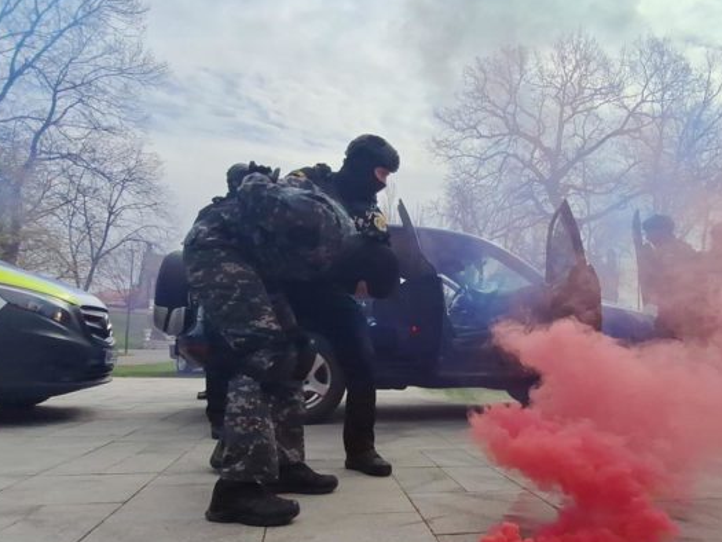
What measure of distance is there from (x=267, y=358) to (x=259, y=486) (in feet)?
1.87

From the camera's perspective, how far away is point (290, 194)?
10.1 ft

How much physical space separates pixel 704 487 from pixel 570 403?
145cm

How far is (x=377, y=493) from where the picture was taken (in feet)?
11.9

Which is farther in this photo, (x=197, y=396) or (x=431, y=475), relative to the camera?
(x=197, y=396)

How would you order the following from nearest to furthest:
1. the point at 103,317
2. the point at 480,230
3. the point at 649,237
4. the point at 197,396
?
the point at 649,237 < the point at 103,317 < the point at 197,396 < the point at 480,230

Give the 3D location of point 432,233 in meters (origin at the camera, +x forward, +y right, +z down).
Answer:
(6.63, 0.70, -0.37)

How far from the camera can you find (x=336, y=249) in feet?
10.5

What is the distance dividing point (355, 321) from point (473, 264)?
284 cm

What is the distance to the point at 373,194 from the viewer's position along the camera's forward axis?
155 inches

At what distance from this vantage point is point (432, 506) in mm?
3312

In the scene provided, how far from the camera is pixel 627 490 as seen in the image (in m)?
2.43

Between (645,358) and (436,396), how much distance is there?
257 inches

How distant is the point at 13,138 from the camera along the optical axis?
66.1 feet

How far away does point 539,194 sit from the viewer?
24131mm

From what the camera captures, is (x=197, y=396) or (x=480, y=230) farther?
(x=480, y=230)

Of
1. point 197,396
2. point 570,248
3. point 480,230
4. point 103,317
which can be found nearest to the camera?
point 570,248

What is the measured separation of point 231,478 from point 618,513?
1.65m

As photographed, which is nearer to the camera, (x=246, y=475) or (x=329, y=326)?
(x=246, y=475)

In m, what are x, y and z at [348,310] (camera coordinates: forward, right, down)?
(3.99, -0.07, 0.23)

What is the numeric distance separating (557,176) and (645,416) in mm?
23246

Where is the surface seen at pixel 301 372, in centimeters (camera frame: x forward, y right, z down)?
(342, -29, 50)

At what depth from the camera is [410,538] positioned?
2808mm
